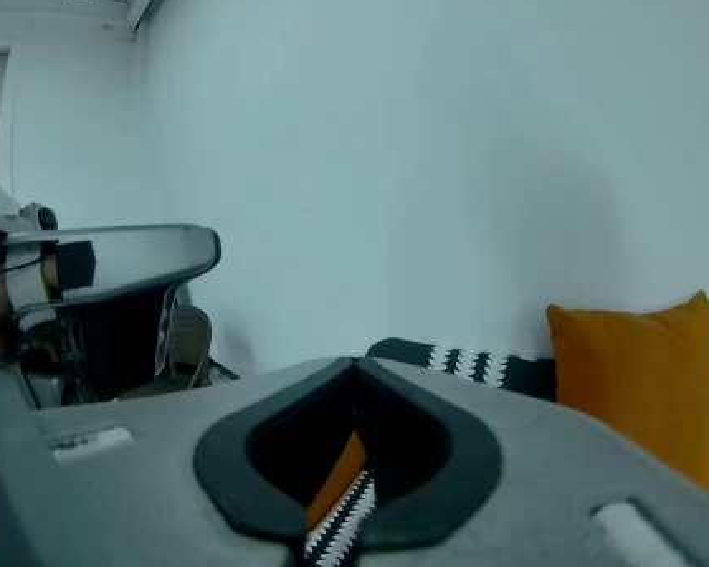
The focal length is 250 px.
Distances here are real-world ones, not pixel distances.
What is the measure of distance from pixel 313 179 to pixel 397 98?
0.303 meters

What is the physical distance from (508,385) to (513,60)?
654 millimetres

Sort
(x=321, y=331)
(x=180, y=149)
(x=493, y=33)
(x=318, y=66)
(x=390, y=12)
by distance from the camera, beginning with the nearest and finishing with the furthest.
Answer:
1. (x=493, y=33)
2. (x=390, y=12)
3. (x=318, y=66)
4. (x=321, y=331)
5. (x=180, y=149)

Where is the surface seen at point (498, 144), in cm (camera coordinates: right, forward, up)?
(27.5, 38.2, 25.0)

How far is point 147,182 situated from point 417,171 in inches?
66.63

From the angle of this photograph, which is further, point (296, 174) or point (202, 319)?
point (202, 319)

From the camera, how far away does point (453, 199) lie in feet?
1.539

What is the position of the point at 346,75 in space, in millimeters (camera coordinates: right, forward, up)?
(-20, 470, 497)

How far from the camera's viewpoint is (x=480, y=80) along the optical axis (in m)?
0.345

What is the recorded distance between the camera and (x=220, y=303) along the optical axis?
43.14 inches

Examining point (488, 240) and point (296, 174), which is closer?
point (488, 240)

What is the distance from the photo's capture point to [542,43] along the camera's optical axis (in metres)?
0.254

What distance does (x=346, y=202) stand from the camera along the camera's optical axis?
1.969 feet

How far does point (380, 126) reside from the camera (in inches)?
19.05

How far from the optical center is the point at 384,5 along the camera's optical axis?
351 millimetres

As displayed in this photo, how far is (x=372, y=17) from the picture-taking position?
1.233 feet

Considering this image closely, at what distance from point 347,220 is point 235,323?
2.533ft

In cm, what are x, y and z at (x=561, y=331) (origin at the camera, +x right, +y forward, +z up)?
(35.6, 37.2, -9.9)

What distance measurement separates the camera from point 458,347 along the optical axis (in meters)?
0.581

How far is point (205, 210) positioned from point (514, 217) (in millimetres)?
1100

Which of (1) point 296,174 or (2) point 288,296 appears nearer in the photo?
(1) point 296,174

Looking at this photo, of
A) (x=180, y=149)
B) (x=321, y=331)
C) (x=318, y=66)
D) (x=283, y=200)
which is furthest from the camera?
(x=180, y=149)

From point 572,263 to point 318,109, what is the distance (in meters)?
0.682
